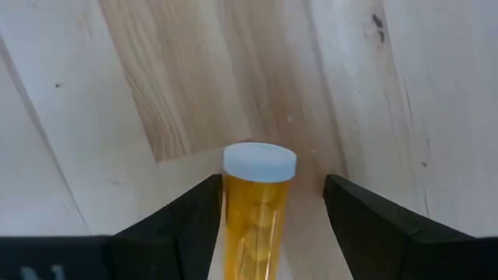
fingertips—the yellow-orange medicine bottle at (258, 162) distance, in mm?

17

